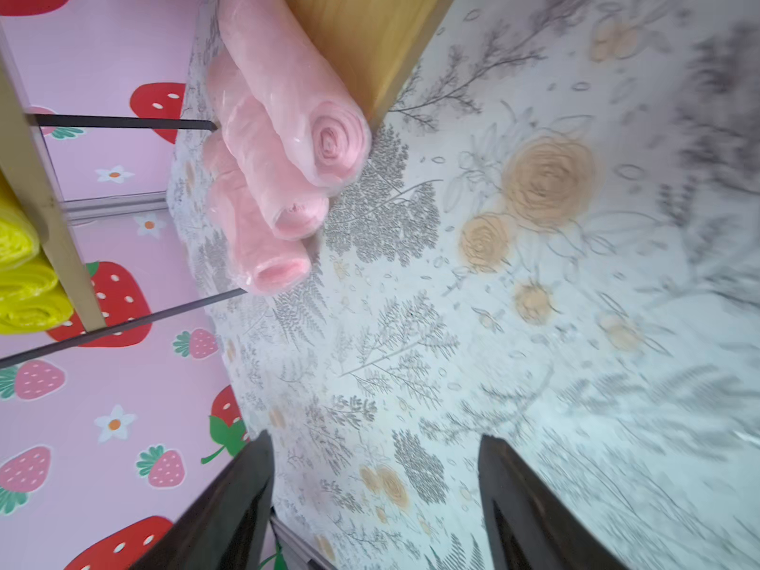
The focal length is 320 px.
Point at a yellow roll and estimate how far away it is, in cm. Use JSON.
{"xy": [38, 313], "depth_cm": 21.2}
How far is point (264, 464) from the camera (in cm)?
9.9
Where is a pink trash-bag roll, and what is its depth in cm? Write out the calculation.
Position in the image: (294, 81)
Edge pixels: (263, 104), (330, 66)
Size in the image = √((330 − 263)² + (104 − 66)²) = 77 px
Physical size ≈ 4.5 cm
Depth = focal length × physical size / size in the image = 320 × 4.5 / 77 = 18.7 cm
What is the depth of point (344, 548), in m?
0.46
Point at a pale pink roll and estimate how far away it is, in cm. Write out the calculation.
Position in the image: (291, 200)
Edge pixels: (208, 73), (312, 233)
Size in the image = √((312 − 208)² + (233 − 73)²) = 191 px
Physical size ≈ 14.5 cm
Depth = focal length × physical size / size in the image = 320 × 14.5 / 191 = 24.3 cm
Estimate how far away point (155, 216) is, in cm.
75.7
